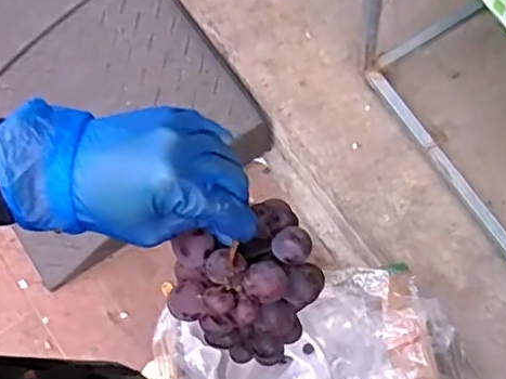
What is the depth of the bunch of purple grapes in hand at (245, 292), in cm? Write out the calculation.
Edges: (270, 198), (270, 366)
Actual size: about 11.0 cm
Size in pixels = 366 - 198 = 168 px
Focal length: about 620 px
Depth = focal length * actual size / size in pixels = 620 * 11.0 / 168 = 40.6 cm
